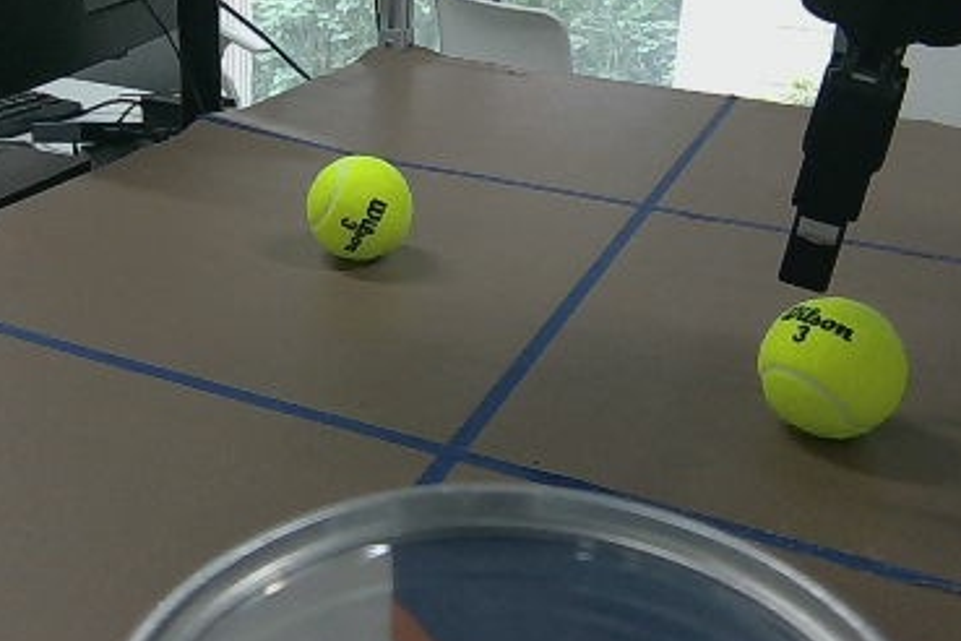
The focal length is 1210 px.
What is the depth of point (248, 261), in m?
0.772
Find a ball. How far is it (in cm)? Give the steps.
Pixel: (832, 355)
Endpoints: (759, 368), (907, 368)
Size in pixels = 907 - 759 = 148 px
Physical size: about 6.8 cm
Distance = focal length * physical size / size in pixels = 1210 * 6.8 / 148 = 55.6 cm
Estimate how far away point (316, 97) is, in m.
1.162
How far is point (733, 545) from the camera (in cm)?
48.7
